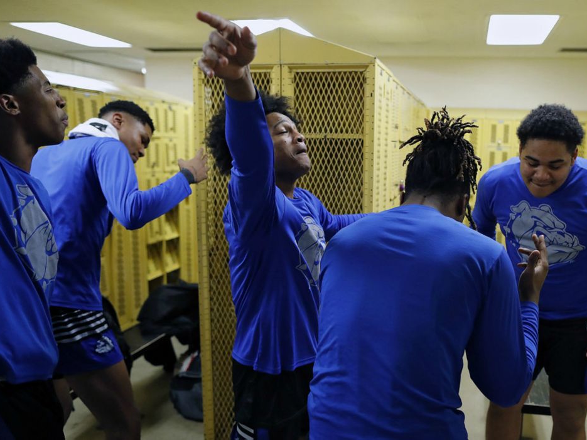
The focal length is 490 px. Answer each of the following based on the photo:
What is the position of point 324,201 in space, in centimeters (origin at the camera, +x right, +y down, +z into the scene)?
(15, -9, 243)

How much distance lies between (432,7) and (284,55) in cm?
251

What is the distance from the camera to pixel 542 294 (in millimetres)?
2009

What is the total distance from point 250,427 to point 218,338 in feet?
3.24

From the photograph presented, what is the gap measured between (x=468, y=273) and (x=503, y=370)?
24 centimetres

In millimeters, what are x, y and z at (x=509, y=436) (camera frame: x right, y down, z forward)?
(952, 954, 2161)

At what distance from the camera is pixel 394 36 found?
17.9ft

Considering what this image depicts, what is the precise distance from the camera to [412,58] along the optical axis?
6.66 meters

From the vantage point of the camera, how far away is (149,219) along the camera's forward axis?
1.93 meters

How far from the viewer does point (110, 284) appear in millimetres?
3759

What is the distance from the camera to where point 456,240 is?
3.37ft

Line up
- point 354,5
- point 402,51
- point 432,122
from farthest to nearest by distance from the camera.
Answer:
1. point 402,51
2. point 354,5
3. point 432,122

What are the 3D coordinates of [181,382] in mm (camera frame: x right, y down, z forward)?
(-709, 1028, 3142)

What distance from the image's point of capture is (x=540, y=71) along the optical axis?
21.1 feet

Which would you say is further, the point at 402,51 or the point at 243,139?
the point at 402,51

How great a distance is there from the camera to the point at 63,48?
22.9 ft

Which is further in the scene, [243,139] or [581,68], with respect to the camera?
[581,68]

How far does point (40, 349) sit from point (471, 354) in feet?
3.39

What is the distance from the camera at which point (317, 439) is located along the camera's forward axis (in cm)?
111

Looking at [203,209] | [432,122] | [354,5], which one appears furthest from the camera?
[354,5]

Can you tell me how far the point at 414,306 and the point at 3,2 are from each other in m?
4.96

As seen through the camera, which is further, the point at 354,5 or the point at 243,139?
the point at 354,5

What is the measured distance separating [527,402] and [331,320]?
6.73 feet
